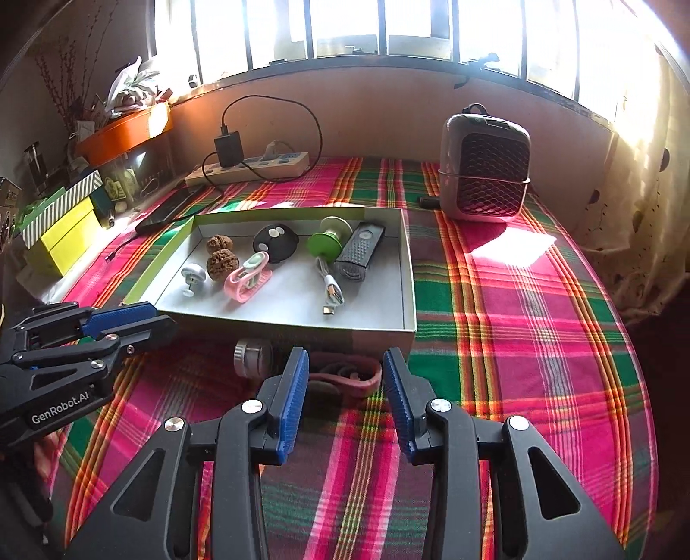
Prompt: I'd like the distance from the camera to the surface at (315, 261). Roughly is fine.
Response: It's 24 cm away.

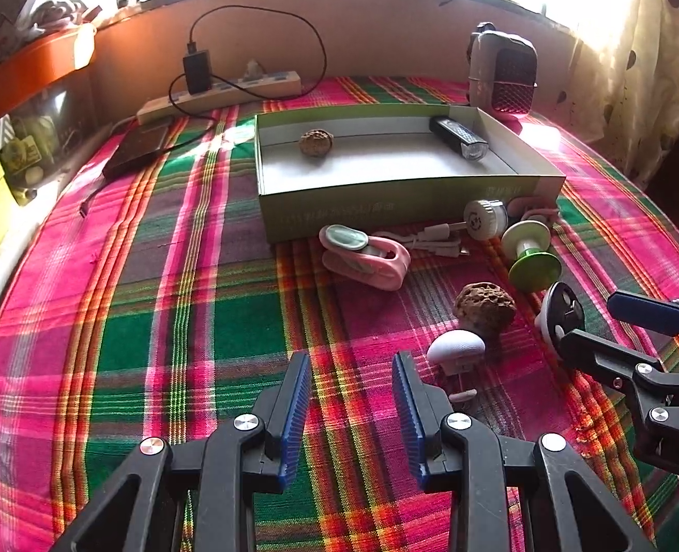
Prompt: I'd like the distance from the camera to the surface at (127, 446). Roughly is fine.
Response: It's 11 cm away.

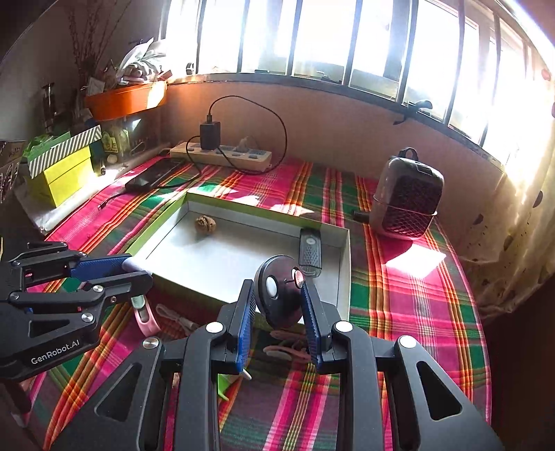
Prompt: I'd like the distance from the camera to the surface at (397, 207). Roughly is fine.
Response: It's 28 cm away.

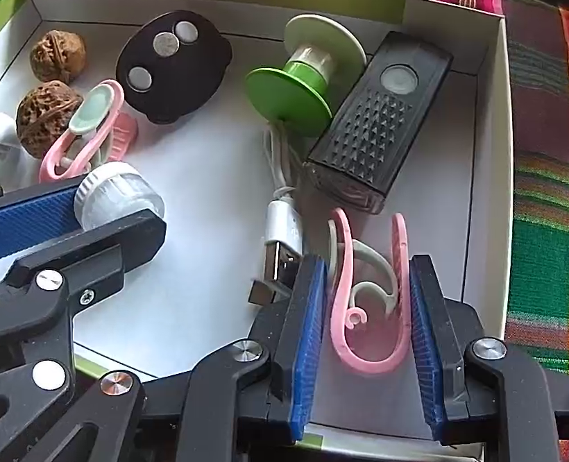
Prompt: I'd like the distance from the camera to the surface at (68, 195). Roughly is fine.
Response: It's 13 cm away.

